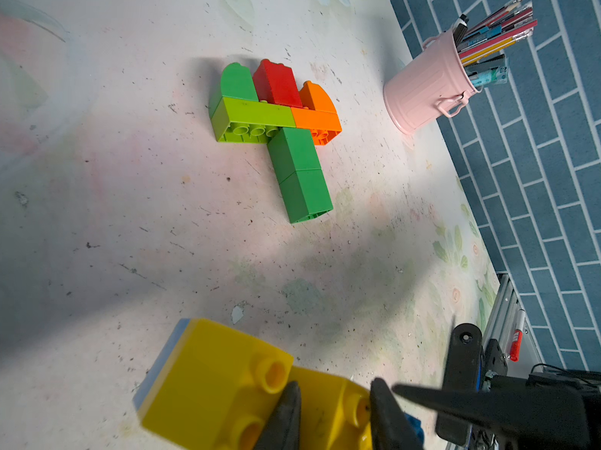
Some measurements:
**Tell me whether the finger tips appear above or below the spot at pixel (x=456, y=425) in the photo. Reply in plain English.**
In the photo, the finger tips are above the spot at pixel (x=456, y=425).

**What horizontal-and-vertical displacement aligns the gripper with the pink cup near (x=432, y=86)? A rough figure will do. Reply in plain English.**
Move 143 mm to the right and 105 mm up to align with the pink cup near (x=432, y=86).

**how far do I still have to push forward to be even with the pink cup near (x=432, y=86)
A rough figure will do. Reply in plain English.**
361 mm in the pointing direction.

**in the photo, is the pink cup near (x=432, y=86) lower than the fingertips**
No.

